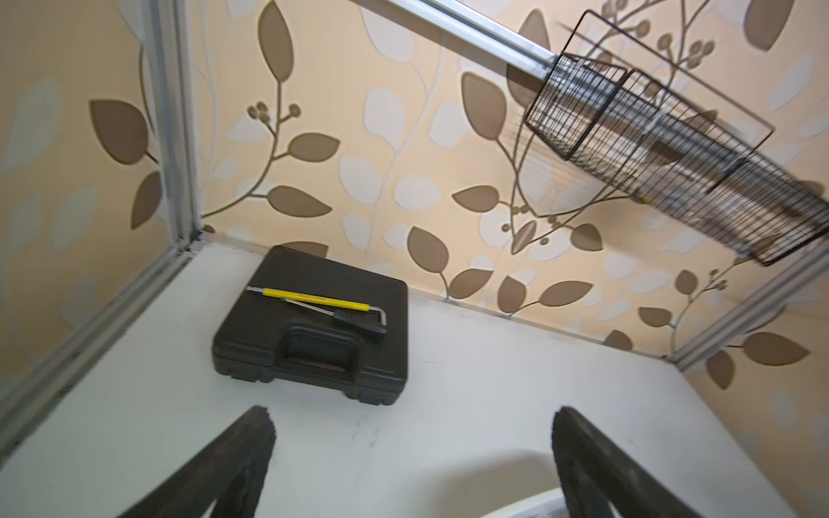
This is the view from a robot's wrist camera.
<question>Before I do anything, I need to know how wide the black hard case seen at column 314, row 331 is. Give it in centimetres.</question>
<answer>22.5 cm.</answer>
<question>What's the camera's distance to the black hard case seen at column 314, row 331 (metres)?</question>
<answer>0.370 m.</answer>
